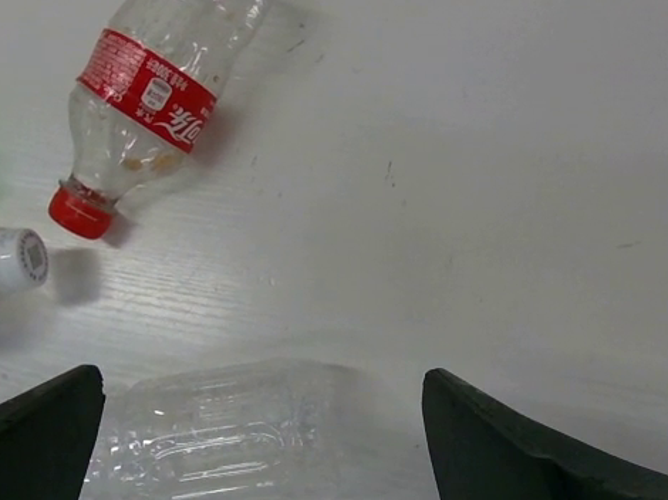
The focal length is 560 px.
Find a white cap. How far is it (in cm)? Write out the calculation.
Location: (14, 252)
Edges: (14, 231), (17, 292)
Size in pixels = sqrt((17 - 14)^2 + (292 - 231)^2) = 61 px
True size: about 2.9 cm
Depth = focal length * true size / size in pixels = 560 * 2.9 / 61 = 26.6 cm
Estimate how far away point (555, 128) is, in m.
0.281
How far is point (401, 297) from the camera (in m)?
0.283
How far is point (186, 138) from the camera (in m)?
0.271
